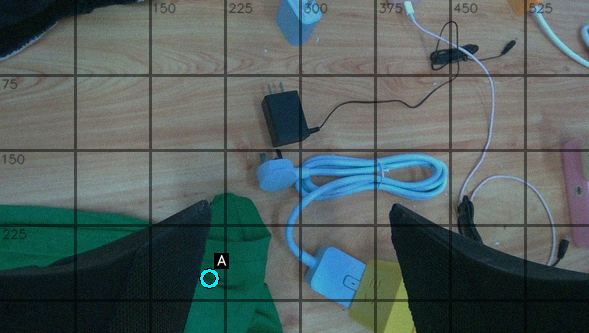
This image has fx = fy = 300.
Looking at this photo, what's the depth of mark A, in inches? 9.4 in.
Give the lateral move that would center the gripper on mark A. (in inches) Left 2.8 in.
